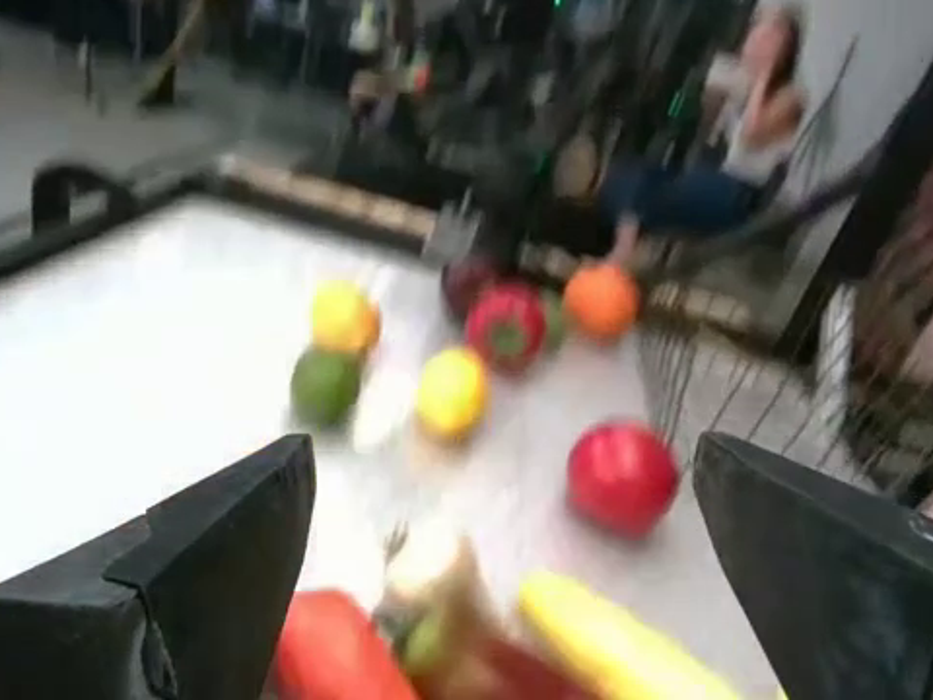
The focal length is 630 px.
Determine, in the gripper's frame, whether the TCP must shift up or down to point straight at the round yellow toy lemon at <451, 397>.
down
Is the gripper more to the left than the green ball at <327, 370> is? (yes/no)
No.
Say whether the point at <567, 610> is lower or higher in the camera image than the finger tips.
Lower.
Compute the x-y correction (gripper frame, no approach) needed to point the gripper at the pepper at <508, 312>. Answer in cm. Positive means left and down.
-3.9, 9.0
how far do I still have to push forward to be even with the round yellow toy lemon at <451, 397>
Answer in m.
0.298
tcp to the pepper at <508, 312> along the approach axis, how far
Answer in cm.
40.9
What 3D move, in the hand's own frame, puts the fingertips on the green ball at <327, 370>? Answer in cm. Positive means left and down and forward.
9.0, 9.5, 28.8
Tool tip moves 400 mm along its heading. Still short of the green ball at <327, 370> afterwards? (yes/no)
No.
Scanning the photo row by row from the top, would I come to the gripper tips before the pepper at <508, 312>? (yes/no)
No.
